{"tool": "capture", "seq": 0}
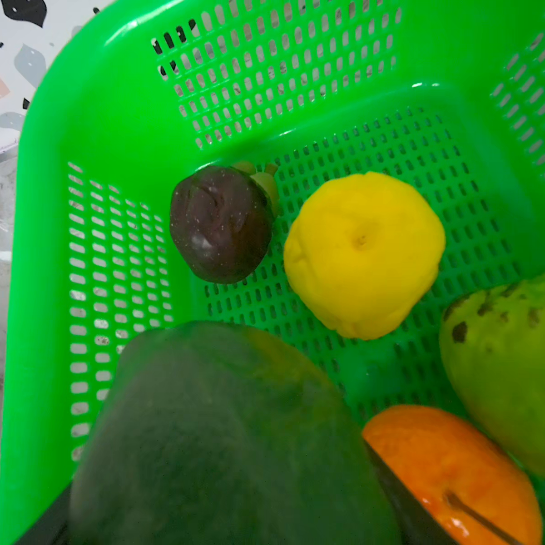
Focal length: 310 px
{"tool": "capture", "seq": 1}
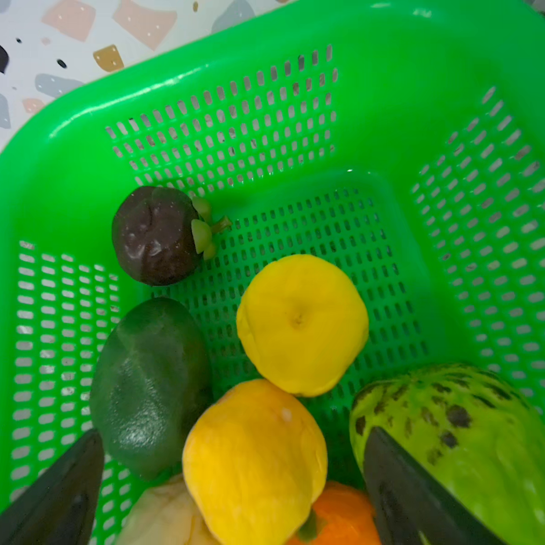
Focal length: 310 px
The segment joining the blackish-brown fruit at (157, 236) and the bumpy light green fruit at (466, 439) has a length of 163 millimetres.
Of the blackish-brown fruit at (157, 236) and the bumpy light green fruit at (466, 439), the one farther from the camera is the blackish-brown fruit.
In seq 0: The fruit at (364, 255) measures 58 millimetres across.
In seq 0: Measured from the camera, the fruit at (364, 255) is 117 millimetres away.
